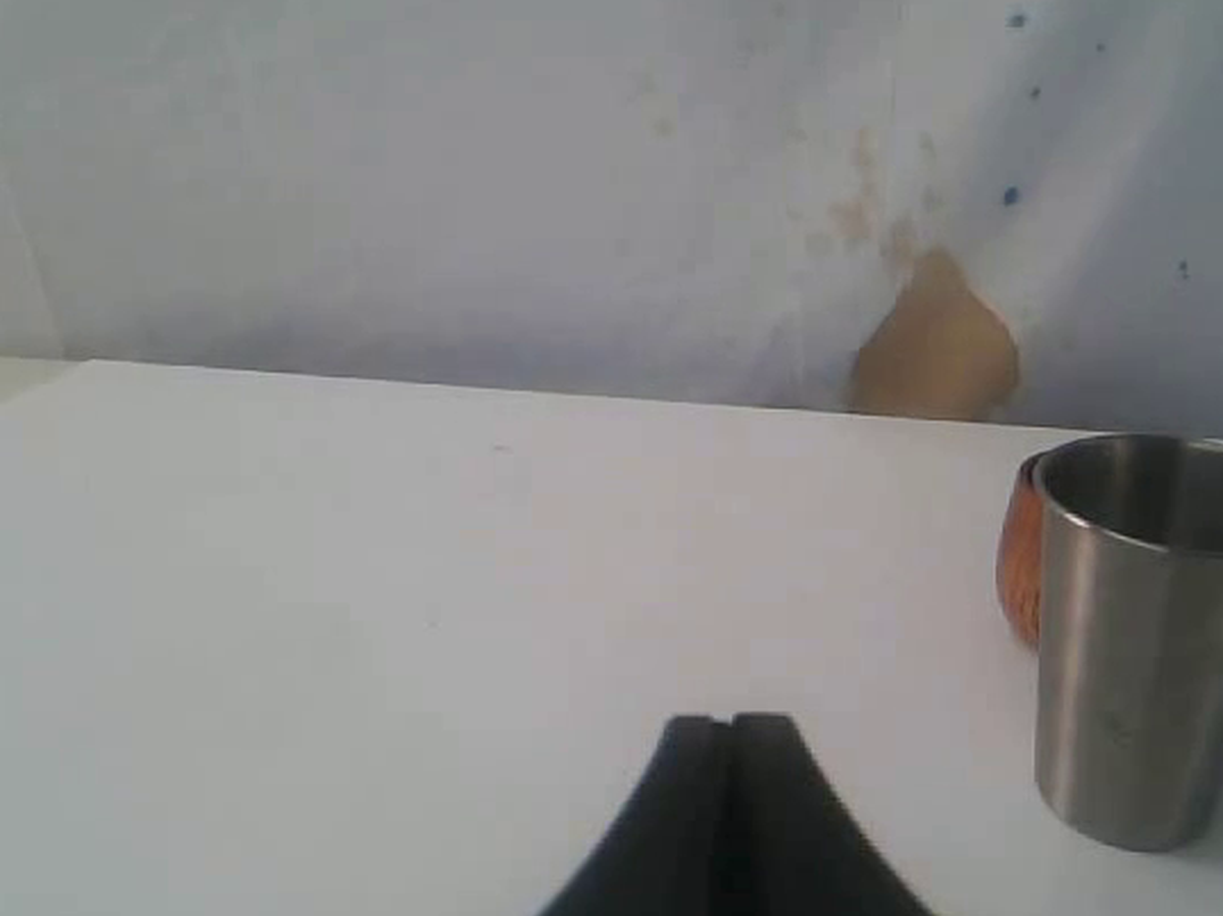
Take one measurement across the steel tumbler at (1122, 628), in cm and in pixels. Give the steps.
True size ≈ 13.3 cm
Endpoints: (1047, 804), (1202, 442)
Size in the image = √((1202 - 1047)² + (804 - 442)²) = 394 px
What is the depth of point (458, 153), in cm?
70.3
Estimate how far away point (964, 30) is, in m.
0.628
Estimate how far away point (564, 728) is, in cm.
42.0
